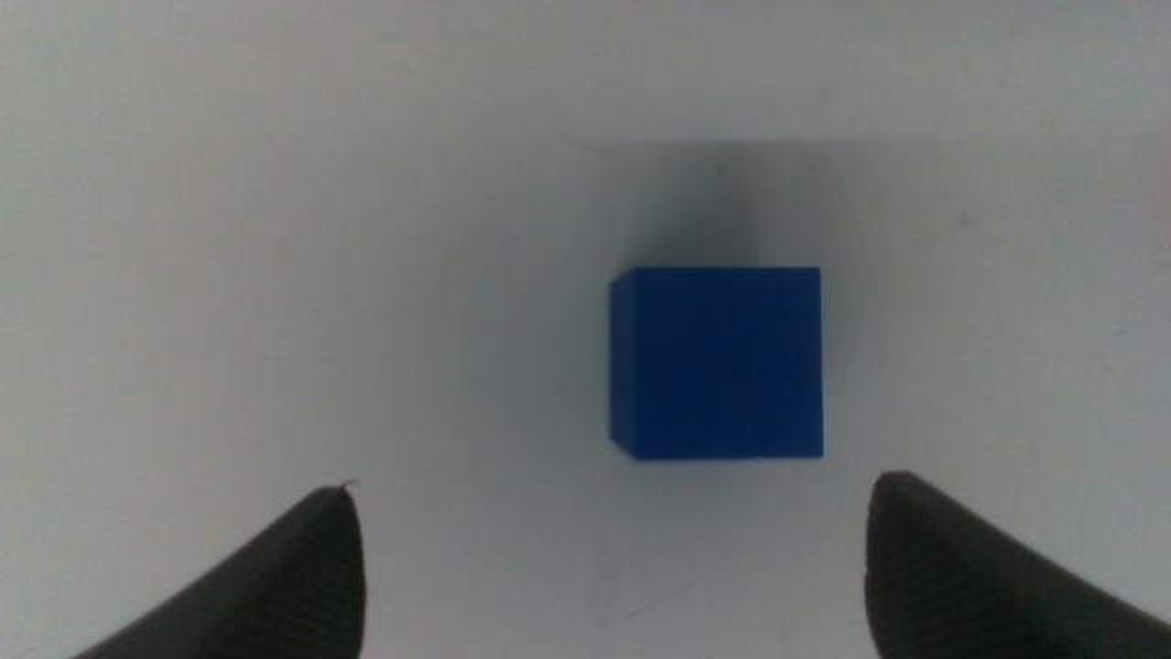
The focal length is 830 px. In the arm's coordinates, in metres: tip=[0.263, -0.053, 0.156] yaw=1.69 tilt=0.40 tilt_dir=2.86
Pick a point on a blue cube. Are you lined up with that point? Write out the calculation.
Blue cube: at (714, 326)
Spot straight below the gripper: (527, 434)
Error right in the picture ≈ 0.045 m
Error up in the picture ≈ 0.032 m
Picture right, in the arm's axes = (cos(yaw), sin(yaw)) = (cos(1.69), sin(1.69)) = (-0.119, 0.993)
Picture up, in the arm's axes = (-sin(yaw), cos(yaw)) = (-0.993, -0.119)
Move = error right × picture right + error up × picture up = 0.045 × (-0.119, 0.993) + 0.032 × (-0.993, -0.119) = (-0.037, 0.041) m
Goal = tip + move = (0.263, -0.053) + (-0.037, 0.041) = (0.226, -0.012) m
Length of the move = √((-0.037)² + 0.041²) = 0.055 m
Lined up (within 0.02 m)? 0.055 ≥ 0.02, so no
